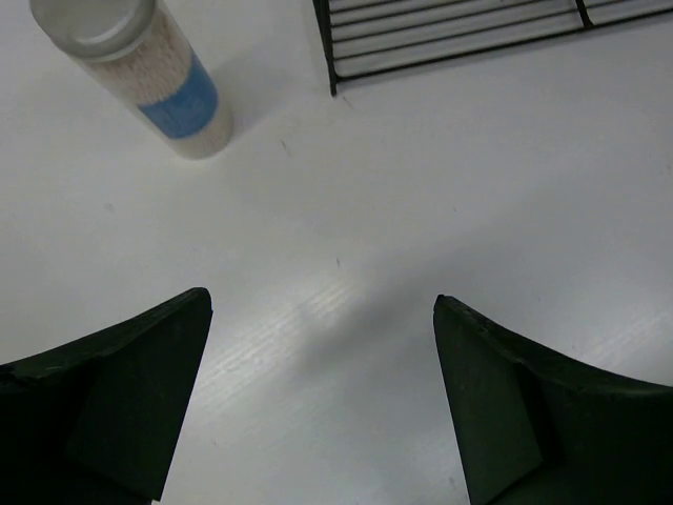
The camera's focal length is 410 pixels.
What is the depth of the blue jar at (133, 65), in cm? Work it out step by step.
Actual size ≈ 5.5 cm
Edges: (110, 92), (174, 20)
Apparent size = √((174 - 110)² + (92 - 20)²) = 96 px
Depth = focal length × actual size / apparent size = 410 × 5.5 / 96 = 23.5 cm
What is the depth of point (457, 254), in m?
0.322
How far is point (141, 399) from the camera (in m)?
0.100
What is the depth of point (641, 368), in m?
0.305
